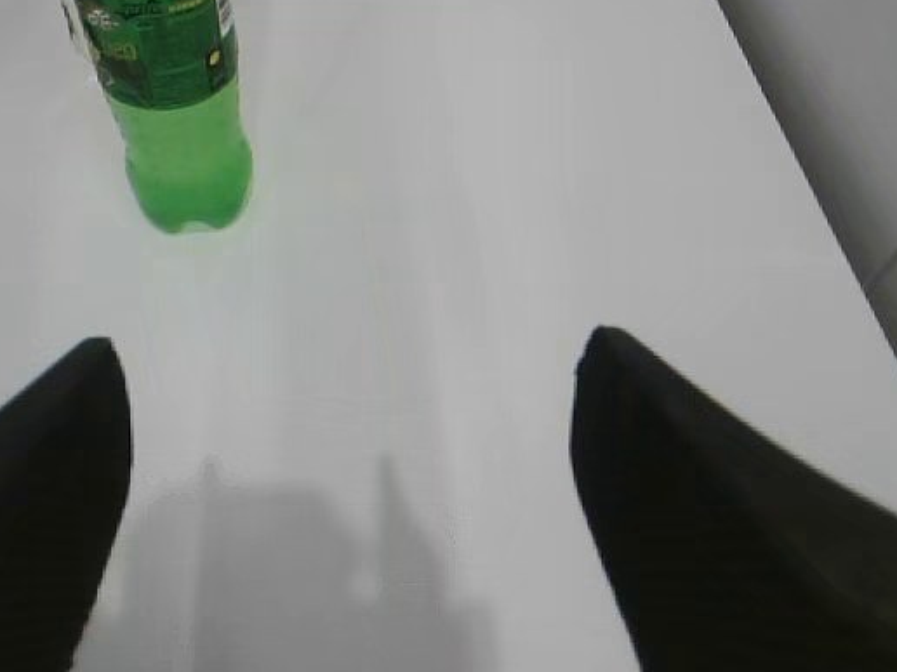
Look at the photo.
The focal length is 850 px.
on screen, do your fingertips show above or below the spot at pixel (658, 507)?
Above
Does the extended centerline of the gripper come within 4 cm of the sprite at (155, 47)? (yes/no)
No
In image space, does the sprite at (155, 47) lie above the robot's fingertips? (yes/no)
Yes
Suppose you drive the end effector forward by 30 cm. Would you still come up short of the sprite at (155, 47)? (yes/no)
No
